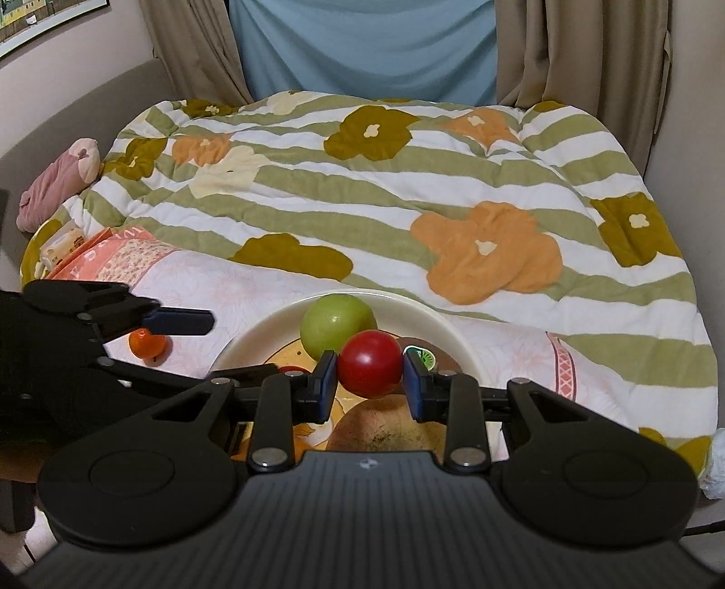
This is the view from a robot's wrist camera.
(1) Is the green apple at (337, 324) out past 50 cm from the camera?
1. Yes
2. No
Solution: 2
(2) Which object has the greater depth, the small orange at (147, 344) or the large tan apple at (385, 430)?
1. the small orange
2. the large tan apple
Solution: 1
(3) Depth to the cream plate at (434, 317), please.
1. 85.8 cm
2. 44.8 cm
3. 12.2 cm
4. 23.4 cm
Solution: 4
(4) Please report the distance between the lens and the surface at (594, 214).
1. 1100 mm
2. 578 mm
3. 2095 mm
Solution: 2
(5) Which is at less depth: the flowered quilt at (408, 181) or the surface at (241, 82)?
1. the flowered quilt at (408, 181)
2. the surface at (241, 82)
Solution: 1
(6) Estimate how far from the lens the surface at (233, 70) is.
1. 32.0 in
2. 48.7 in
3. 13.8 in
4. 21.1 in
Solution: 2
